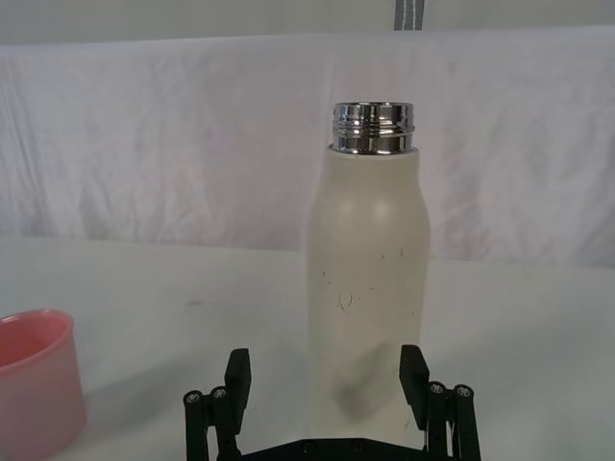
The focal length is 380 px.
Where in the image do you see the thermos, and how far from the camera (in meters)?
(367, 289), 0.179 meters

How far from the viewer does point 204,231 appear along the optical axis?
636 mm

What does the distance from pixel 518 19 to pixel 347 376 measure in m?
0.707

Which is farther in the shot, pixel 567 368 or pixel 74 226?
pixel 74 226

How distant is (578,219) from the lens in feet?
1.784

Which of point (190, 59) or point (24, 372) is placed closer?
point (24, 372)

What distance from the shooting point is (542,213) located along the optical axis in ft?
1.796

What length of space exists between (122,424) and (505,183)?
540mm

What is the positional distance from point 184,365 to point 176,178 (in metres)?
0.359

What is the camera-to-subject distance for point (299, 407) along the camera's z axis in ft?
0.959

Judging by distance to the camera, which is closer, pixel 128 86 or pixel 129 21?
pixel 128 86

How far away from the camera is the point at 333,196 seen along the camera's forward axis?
7.07 inches

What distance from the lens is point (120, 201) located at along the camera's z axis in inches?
25.22

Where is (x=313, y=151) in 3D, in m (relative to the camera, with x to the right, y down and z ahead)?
(0.003, -0.127, 0.563)

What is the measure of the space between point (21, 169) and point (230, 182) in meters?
0.375

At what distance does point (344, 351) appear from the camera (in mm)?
197

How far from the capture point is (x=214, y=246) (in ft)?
2.106

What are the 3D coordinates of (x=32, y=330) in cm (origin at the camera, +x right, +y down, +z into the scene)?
(-20.4, 6.9, 27.4)
